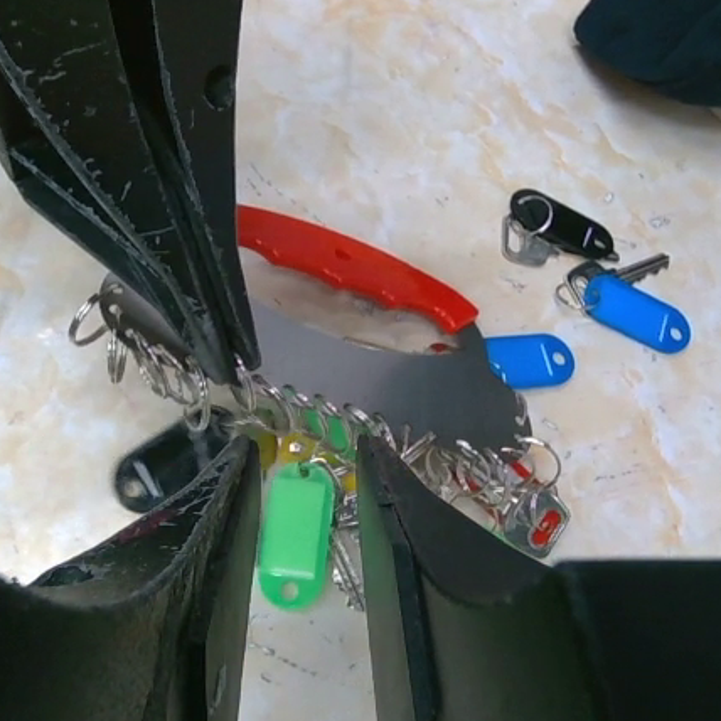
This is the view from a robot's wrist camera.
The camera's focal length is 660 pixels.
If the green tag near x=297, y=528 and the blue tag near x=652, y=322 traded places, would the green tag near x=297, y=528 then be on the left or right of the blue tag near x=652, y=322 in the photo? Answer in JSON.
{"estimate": "right"}

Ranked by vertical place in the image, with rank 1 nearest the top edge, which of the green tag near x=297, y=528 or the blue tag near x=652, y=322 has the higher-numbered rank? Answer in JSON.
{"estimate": "the green tag"}

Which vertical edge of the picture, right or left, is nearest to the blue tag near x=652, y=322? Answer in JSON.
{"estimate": "right"}

